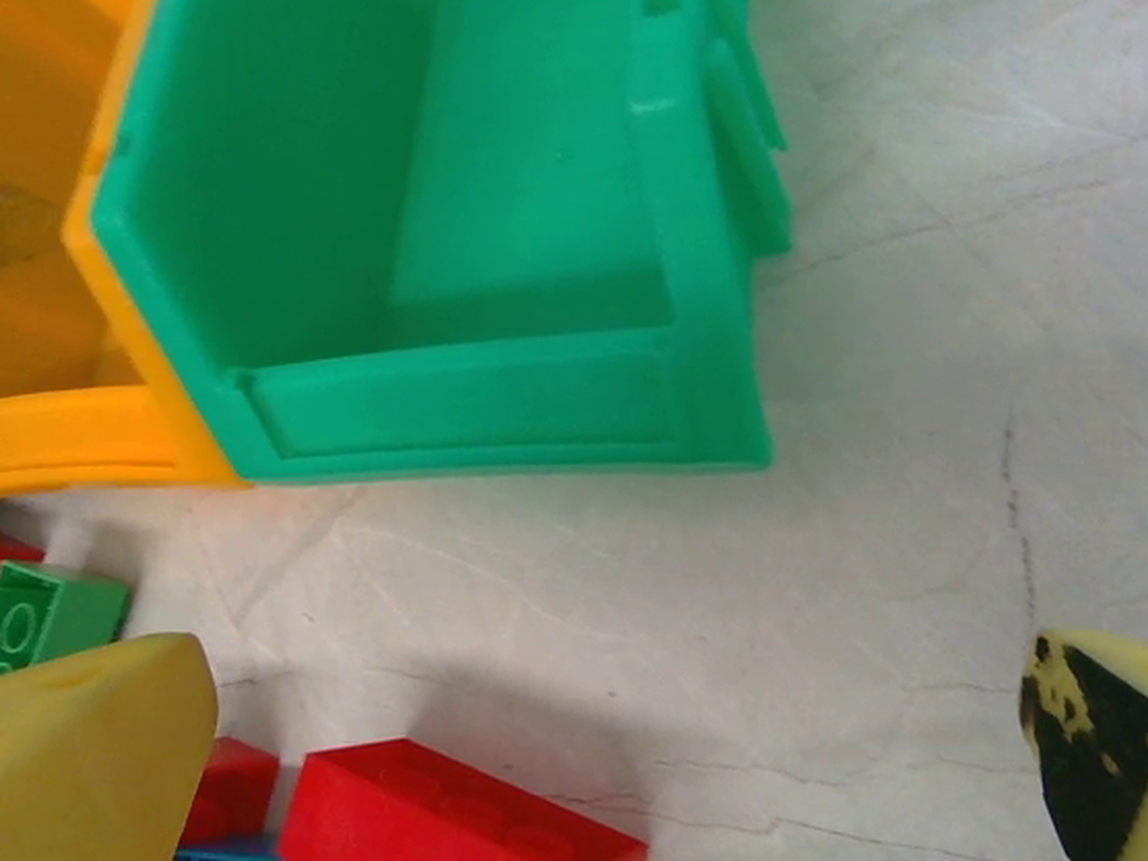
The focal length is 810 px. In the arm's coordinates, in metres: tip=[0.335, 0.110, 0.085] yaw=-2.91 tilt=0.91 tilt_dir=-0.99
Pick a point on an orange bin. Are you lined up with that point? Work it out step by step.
Orange bin: pixel (17, 118)
Spot straight below the gripper: (772, 677)
Offset right in the image ~ -0.213 m
Offset up in the image ~ 0.166 m
Image right, in the arm's axes = (cos(yaw), sin(yaw)) = (cos(-2.91), sin(-2.91)) = (-0.973, -0.230)
Image up, in the arm's axes = (-sin(yaw), cos(yaw)) = (0.230, -0.973)
Move = offset right * image right + offset up * image up = -0.213 * (-0.973, -0.230) + 0.166 * (0.230, -0.973) = (0.245, -0.113) m
Target = tip + move = (0.335, 0.110) + (0.245, -0.113) = (0.580, -0.003) m
Length of the move = sqrt(0.245**2 + (-0.113)**2) = 0.270 m
Lined up (within 0.02 m)? 0.270 >= 0.02, so no
